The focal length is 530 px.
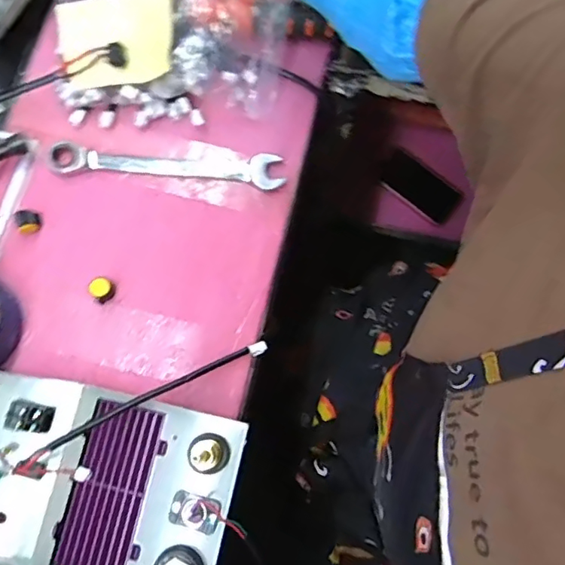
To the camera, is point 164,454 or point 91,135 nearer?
point 164,454

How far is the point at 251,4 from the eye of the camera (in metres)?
0.51

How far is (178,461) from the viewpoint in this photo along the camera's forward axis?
0.43 m

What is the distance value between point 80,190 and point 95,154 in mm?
37

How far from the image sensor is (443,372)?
1.038 feet

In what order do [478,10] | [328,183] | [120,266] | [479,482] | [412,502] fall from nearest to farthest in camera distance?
[479,482] < [478,10] < [412,502] < [120,266] < [328,183]

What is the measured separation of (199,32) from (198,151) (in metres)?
0.10

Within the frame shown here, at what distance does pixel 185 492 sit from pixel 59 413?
0.410ft

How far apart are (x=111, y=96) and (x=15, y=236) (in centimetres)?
15.5

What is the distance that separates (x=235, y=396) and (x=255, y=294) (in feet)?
0.30

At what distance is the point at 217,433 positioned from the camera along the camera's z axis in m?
0.43

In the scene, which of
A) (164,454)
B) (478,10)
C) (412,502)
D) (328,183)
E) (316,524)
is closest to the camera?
(478,10)

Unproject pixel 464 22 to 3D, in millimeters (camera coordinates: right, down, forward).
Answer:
(101, -144, 294)

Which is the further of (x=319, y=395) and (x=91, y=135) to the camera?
(x=319, y=395)

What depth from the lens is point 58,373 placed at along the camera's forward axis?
1.498ft

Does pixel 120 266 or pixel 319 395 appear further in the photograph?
pixel 319 395

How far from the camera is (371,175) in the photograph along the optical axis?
0.92 metres

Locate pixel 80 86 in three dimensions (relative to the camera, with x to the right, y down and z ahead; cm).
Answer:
(-18.8, -18.2, 49.5)

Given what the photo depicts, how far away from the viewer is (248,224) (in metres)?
0.49

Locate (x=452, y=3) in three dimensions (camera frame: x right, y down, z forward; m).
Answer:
(0.095, -0.156, 0.298)

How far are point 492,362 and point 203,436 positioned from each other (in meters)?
0.24

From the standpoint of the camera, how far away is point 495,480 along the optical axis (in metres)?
0.25

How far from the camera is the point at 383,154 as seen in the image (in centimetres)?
91.0
